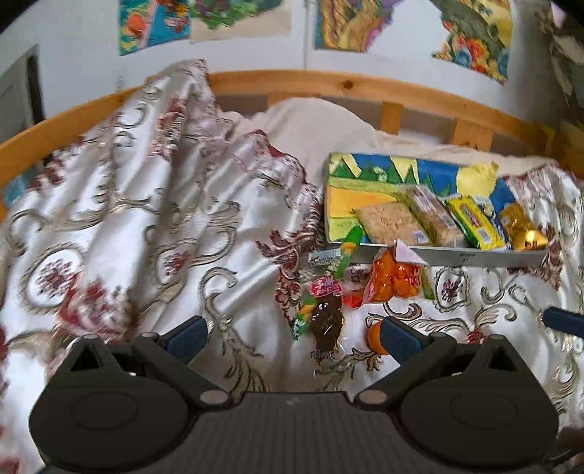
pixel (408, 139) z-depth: 0.538m
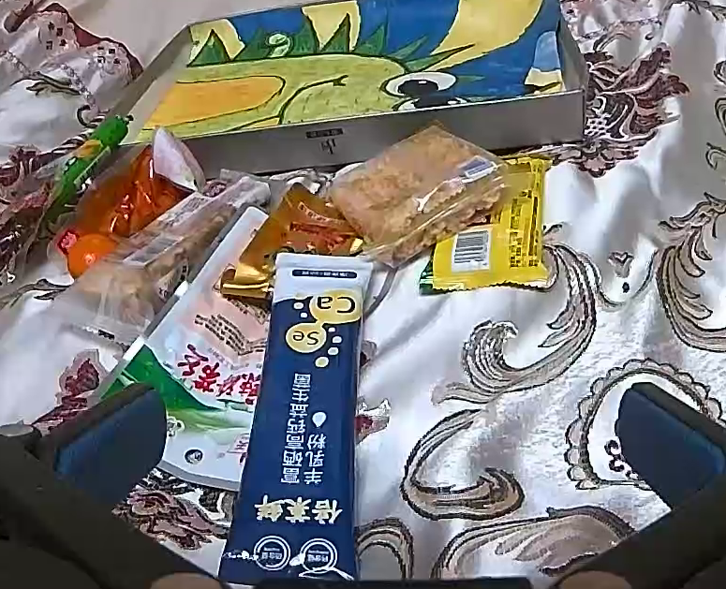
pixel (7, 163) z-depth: 0.481m
